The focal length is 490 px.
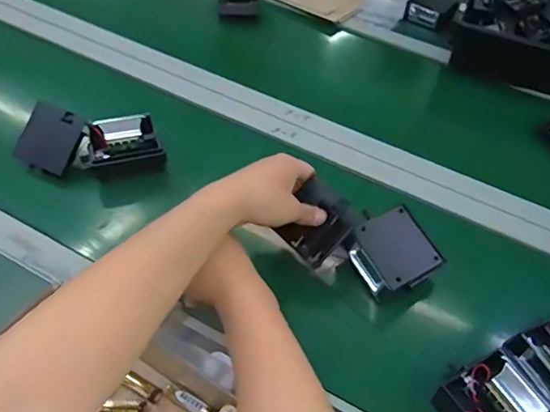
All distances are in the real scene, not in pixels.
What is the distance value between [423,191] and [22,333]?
1.753 feet

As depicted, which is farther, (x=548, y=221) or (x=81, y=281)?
(x=548, y=221)

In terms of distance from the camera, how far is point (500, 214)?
658 millimetres

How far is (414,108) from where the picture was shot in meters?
1.06

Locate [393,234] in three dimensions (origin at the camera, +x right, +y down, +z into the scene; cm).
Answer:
(13.7, 3.3, 55.5)

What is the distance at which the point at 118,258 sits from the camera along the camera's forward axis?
1.268 ft

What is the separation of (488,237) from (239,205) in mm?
393

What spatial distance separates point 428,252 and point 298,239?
0.15 m

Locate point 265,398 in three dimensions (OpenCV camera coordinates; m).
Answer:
(-0.007, 0.144, 0.366)

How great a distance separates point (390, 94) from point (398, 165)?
1.331ft

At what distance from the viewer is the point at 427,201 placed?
2.241 ft

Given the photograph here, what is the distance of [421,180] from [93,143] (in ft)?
1.50

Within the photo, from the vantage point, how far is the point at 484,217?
2.162 feet

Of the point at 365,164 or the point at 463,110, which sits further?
the point at 463,110

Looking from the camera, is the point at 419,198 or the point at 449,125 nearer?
the point at 419,198

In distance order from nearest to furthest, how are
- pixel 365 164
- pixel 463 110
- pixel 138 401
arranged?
pixel 138 401, pixel 365 164, pixel 463 110

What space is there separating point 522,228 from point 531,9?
0.50 meters

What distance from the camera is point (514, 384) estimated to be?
45.6 centimetres

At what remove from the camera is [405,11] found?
3.353 ft

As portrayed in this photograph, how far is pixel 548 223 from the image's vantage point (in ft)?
2.10

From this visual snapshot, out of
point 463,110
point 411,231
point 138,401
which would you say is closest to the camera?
point 138,401

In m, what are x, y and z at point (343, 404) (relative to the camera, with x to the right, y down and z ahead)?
(0.069, 0.198, 0.481)

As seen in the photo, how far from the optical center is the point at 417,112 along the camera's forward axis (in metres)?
1.06
